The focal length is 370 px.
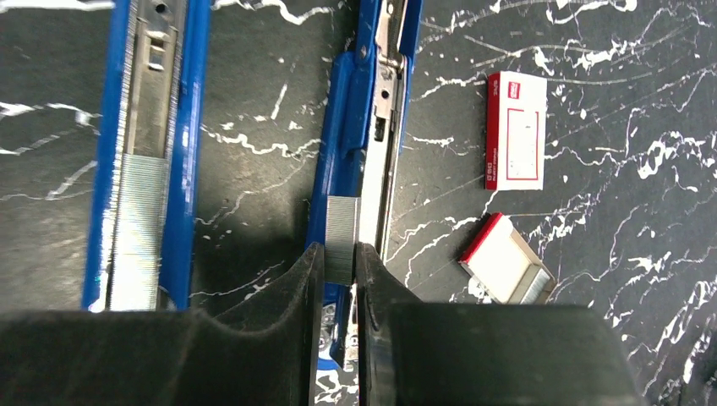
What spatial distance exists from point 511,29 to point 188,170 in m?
0.203

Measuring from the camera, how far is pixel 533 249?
0.807 feet

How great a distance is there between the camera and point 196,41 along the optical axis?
0.141 m

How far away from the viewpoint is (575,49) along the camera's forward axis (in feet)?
0.821

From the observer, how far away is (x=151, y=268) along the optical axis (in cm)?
12.3

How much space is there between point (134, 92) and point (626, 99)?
0.327 metres

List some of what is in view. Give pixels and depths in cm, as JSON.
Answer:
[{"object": "short grey staple strip", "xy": [341, 222], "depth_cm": 14.8}]

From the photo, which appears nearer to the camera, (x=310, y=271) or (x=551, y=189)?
(x=310, y=271)

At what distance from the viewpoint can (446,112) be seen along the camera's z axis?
20.7cm

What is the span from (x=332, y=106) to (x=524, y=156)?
0.124 metres

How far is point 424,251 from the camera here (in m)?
0.207

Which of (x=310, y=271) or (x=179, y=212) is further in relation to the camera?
(x=179, y=212)

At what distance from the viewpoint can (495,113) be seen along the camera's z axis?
0.213 meters

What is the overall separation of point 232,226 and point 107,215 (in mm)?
51

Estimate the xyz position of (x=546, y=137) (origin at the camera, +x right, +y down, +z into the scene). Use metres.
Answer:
(0.125, -0.046, 0.244)

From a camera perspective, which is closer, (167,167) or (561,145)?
(167,167)

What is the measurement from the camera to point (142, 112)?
121mm

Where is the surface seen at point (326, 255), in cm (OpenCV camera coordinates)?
(-1.3, 2.0, 15.0)
